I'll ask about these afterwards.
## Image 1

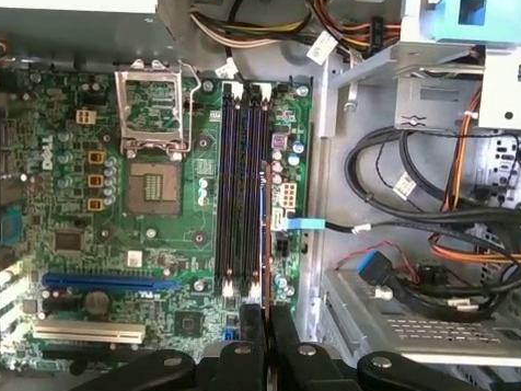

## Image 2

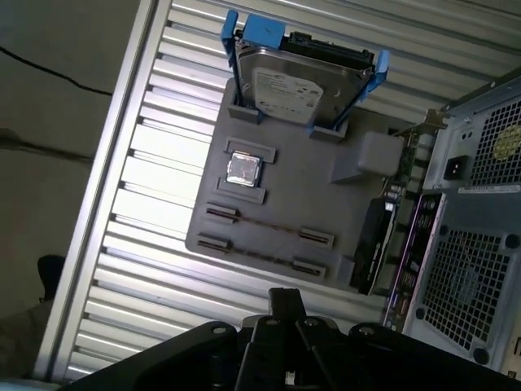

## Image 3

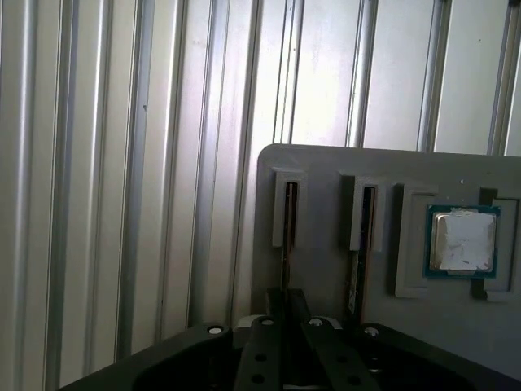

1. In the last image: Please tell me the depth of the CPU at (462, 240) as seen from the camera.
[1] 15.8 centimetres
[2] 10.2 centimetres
1
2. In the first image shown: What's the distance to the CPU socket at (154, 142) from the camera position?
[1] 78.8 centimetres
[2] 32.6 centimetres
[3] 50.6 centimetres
2
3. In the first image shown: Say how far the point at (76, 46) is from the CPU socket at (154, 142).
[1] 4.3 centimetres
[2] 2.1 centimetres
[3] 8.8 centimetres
3
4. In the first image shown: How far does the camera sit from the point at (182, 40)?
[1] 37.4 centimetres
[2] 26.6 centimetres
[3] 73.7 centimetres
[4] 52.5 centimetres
2
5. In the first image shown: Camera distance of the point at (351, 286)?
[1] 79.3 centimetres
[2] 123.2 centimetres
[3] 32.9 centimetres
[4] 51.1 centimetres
3
